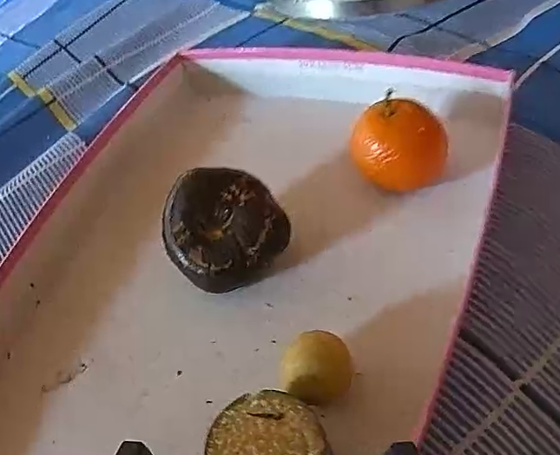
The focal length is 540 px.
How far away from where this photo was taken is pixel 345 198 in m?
0.228

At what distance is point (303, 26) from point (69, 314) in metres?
0.239

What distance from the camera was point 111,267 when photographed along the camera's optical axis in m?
0.236

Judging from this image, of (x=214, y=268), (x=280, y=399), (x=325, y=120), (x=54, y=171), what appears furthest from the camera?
(x=54, y=171)

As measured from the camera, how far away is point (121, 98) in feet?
1.087

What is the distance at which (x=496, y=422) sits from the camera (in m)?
0.155

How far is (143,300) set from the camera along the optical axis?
0.717ft

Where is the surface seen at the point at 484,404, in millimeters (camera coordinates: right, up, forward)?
(68, -56, 160)

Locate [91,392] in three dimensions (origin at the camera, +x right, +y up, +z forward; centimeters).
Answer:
(-7.5, -6.4, 19.5)

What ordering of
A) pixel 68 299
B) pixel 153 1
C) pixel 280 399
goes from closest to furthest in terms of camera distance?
pixel 280 399, pixel 68 299, pixel 153 1

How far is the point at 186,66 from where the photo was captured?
0.981 ft

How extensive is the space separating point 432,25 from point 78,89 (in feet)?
0.798

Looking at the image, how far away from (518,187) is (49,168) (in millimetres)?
252

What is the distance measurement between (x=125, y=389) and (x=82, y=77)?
0.834 ft

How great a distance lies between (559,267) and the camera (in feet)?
0.610

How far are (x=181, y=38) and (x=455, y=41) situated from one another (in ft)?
0.631

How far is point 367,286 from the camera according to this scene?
19.6 cm

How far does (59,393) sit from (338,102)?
19.2cm

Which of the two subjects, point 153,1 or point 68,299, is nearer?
point 68,299

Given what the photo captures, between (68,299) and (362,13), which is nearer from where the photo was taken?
(68,299)

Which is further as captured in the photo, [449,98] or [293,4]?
[293,4]

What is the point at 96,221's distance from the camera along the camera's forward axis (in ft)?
0.845

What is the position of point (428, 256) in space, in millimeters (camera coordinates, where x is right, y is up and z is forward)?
(56, -10, 198)
